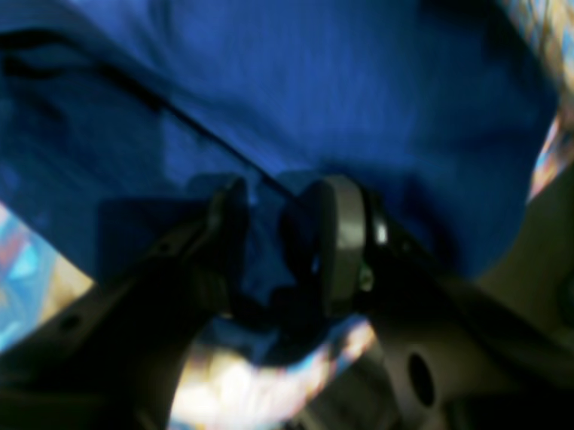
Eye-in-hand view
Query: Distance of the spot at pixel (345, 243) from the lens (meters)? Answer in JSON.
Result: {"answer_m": 0.086}
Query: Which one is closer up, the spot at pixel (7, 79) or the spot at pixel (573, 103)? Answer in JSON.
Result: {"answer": "spot at pixel (7, 79)"}
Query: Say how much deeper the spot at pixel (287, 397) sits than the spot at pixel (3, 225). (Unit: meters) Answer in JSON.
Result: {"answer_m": 0.049}
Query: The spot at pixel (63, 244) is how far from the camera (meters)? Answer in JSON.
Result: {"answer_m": 0.107}
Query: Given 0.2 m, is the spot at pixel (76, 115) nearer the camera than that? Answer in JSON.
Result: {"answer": true}
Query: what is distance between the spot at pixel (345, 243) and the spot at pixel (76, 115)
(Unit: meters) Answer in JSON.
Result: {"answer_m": 0.095}
